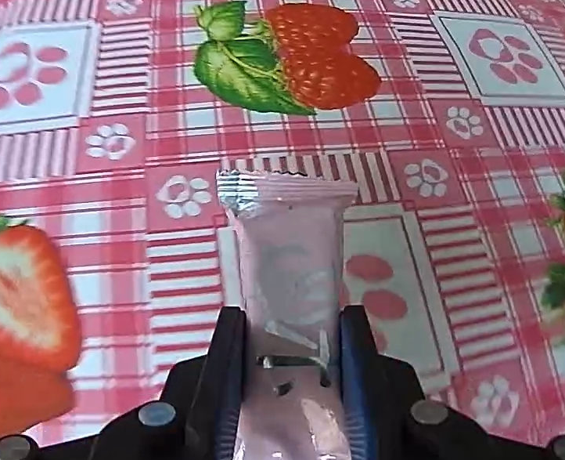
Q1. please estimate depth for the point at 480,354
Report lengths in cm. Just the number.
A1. 15.9

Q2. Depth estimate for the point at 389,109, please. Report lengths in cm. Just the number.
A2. 20.8

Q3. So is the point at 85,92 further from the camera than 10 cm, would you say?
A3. yes

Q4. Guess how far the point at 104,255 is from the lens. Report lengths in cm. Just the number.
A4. 16.2

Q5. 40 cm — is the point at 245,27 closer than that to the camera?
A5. yes

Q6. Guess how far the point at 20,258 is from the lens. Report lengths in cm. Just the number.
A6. 15.6

